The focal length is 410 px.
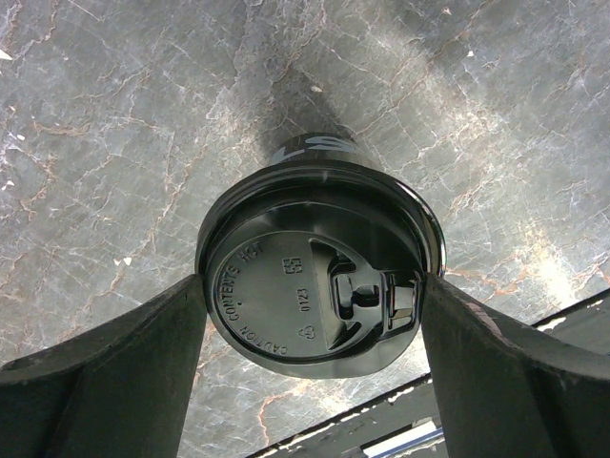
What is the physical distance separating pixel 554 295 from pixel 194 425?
30.3cm

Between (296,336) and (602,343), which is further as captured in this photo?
(602,343)

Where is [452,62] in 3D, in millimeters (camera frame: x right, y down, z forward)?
(75, -85, 207)

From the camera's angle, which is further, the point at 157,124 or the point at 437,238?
the point at 157,124

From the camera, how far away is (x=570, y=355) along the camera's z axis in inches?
2.96

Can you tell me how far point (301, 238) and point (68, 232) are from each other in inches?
7.70

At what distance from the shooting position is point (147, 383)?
95mm

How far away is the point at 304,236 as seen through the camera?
0.131 metres

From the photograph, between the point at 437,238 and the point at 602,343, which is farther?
the point at 602,343

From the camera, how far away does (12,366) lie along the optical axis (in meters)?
0.076

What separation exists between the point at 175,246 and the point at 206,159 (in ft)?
0.210

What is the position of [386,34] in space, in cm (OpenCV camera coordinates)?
(4.0, -9.6, 20.2)

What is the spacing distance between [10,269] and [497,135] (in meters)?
0.316

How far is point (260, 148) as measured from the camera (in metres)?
0.232

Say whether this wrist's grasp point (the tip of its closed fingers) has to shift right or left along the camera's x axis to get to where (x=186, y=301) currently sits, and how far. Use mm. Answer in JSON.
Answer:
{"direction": "left", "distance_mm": 37}

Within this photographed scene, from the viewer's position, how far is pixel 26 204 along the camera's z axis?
0.826 feet

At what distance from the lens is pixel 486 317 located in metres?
0.099

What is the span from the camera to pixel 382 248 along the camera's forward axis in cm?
13.1

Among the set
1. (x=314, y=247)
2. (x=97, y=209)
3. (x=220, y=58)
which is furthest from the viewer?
(x=97, y=209)

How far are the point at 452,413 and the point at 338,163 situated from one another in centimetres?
8.0

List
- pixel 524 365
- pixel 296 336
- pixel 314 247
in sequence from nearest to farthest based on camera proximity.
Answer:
pixel 524 365 < pixel 314 247 < pixel 296 336

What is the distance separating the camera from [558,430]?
0.061 m

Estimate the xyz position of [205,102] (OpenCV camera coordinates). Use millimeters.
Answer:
(-53, -67, 220)

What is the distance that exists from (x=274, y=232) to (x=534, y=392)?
0.275 ft

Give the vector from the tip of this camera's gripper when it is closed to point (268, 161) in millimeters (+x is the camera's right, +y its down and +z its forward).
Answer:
(-23, -57, 86)

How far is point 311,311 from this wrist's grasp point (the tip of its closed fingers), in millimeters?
11

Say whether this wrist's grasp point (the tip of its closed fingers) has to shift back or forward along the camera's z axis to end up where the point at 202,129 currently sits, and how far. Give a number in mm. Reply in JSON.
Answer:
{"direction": "forward", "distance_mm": 78}
